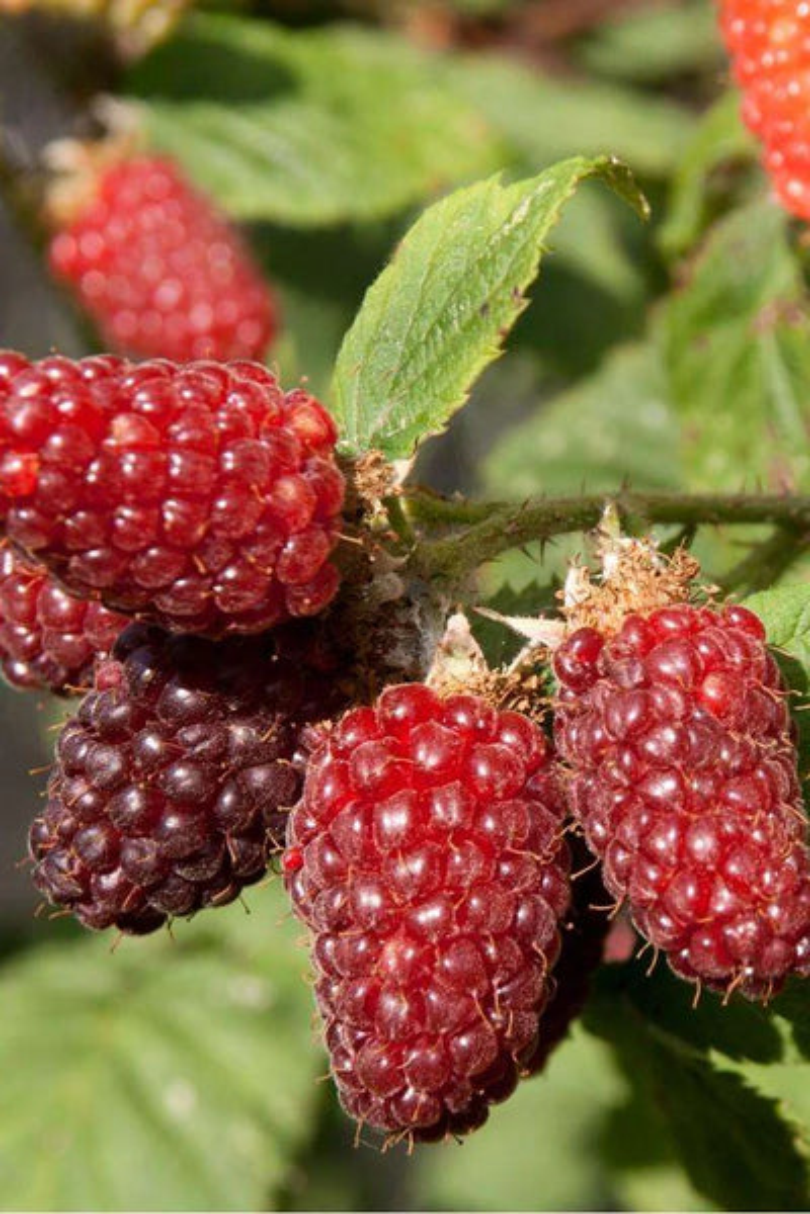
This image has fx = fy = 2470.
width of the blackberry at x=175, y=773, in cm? around 2.0cm
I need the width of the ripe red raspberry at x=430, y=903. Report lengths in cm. around 2.1cm
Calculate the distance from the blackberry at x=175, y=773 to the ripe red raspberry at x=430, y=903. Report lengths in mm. around 24mm
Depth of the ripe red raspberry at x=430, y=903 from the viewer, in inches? around 7.5in
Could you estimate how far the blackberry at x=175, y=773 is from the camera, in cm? around 20.0cm
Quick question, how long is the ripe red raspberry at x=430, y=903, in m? around 0.035m
